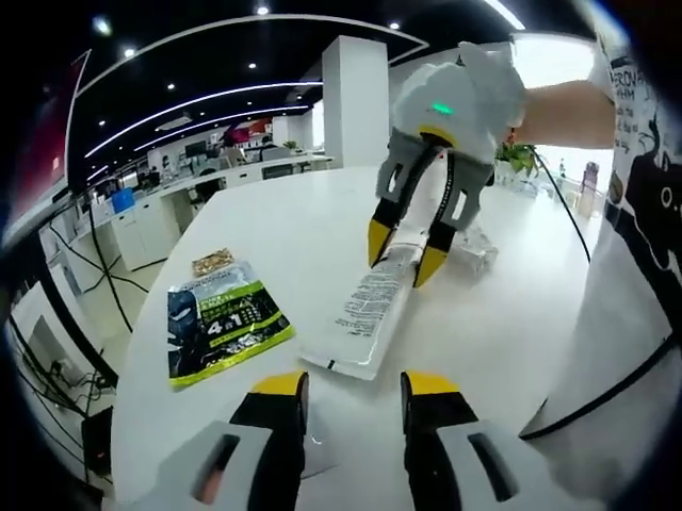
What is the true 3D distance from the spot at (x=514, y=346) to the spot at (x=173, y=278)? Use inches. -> 16.2 inches
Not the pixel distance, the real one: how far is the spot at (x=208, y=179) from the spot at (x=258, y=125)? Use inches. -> 144.2 inches
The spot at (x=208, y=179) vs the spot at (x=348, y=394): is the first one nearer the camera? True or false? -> False
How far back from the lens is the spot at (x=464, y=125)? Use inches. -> 3.6 inches
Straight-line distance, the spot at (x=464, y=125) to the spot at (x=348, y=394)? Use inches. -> 6.8 inches
